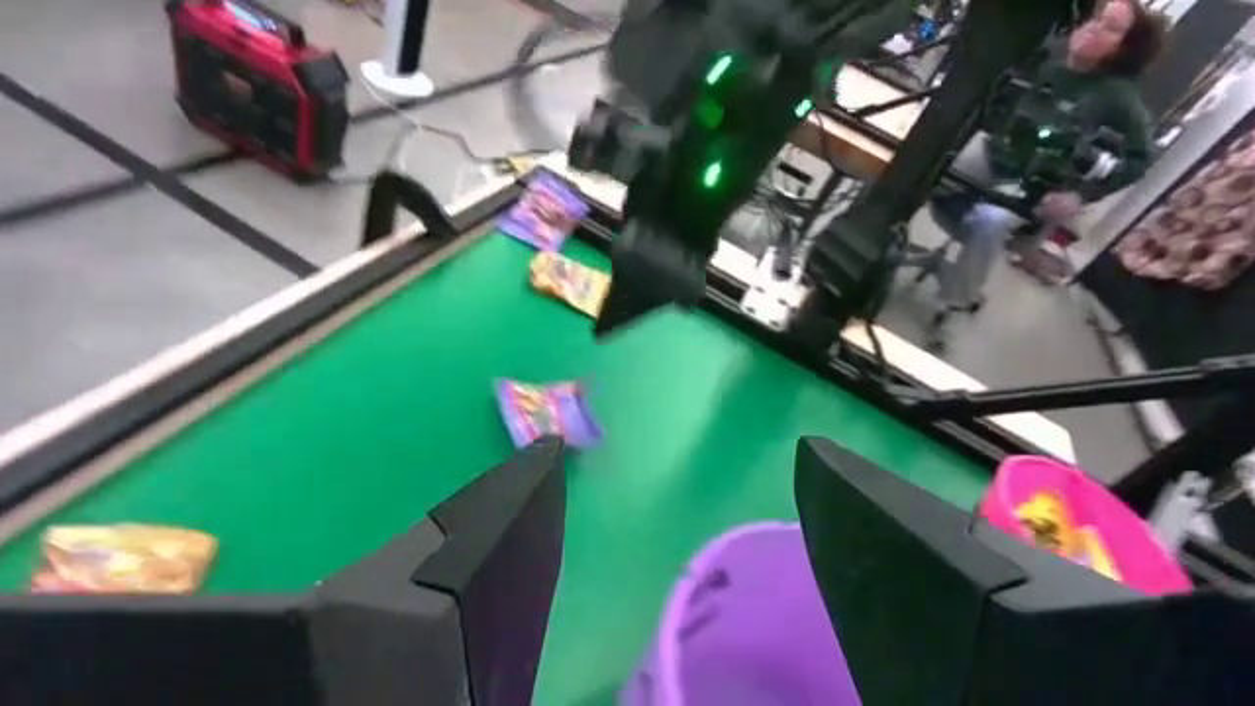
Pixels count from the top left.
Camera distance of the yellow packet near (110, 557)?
Close to 31.9 cm.
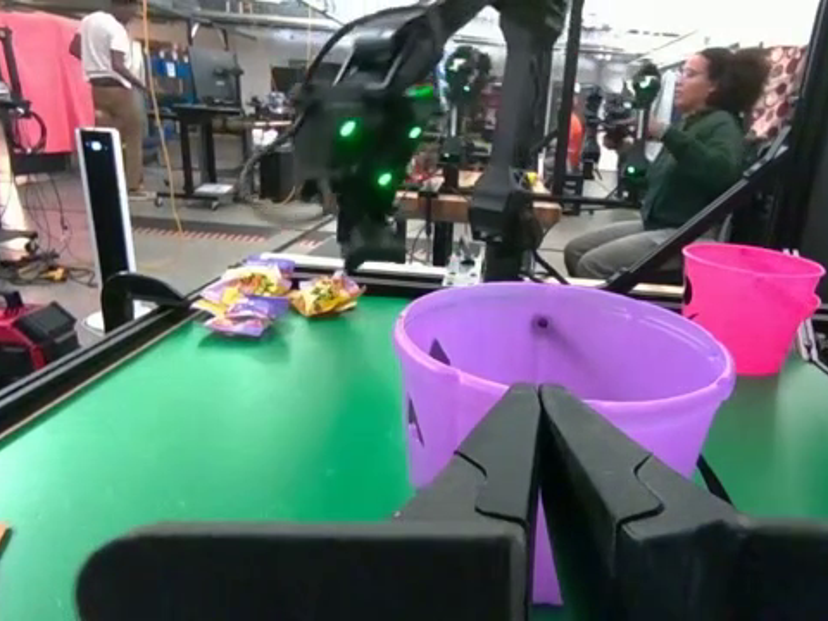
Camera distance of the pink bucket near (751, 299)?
Close to 55.4 cm.
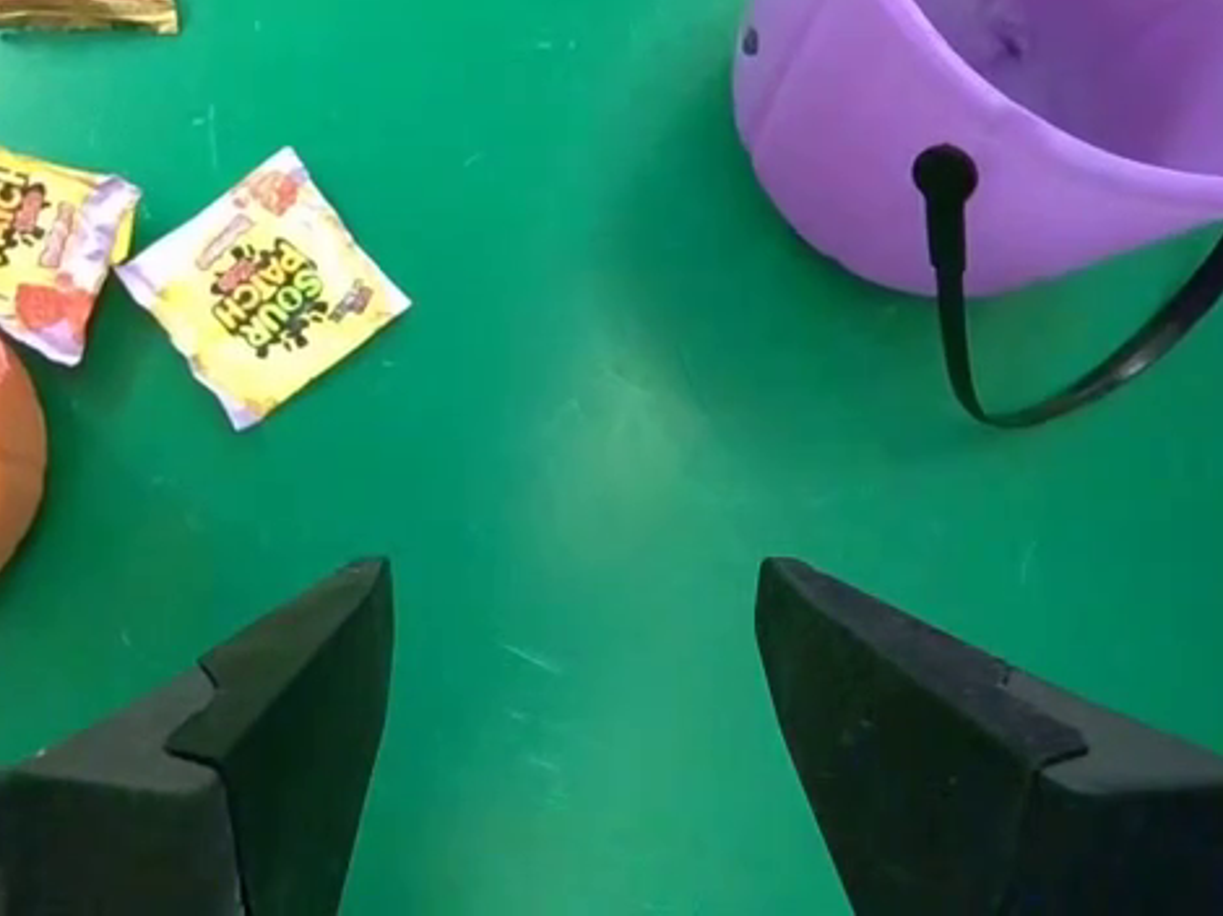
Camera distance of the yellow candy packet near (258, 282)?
Close to 30.7 cm.
